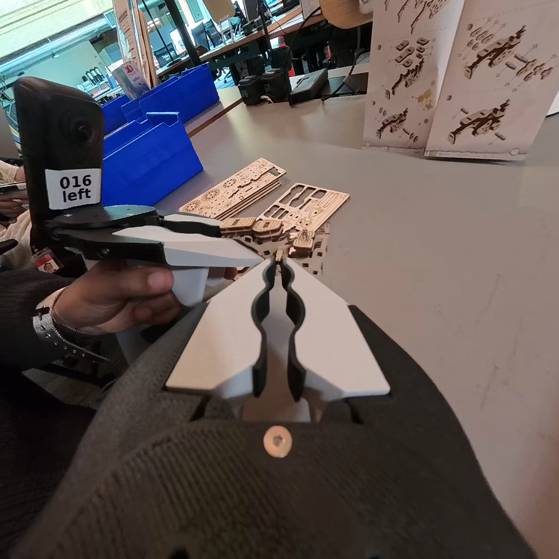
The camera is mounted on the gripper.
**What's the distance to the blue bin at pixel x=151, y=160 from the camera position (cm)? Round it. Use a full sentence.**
The z-distance from the camera to the blue bin at pixel x=151, y=160 is 42 cm.

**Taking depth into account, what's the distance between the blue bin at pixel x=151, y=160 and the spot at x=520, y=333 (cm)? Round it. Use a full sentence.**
The direct distance between the blue bin at pixel x=151, y=160 and the spot at x=520, y=333 works out to 53 cm.

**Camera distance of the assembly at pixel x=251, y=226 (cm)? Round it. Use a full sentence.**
Looking through the camera, the assembly at pixel x=251, y=226 is about 16 cm away.

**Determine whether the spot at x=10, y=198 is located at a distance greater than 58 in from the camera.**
no

